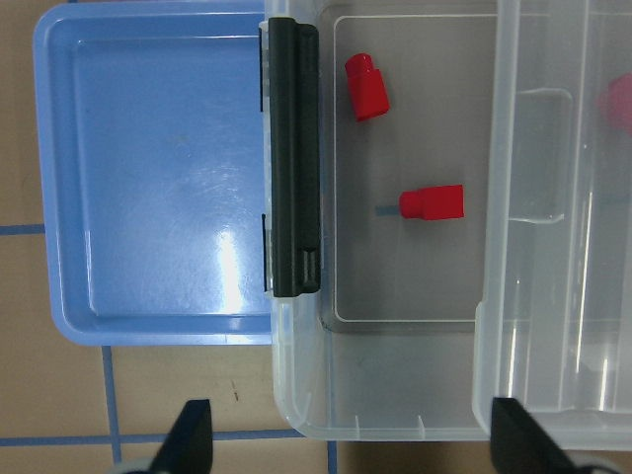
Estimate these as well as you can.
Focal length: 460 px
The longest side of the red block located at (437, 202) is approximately 2.4 inches.
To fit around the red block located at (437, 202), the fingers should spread 1.2 inches.
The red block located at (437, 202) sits 16.9 inches from the camera.
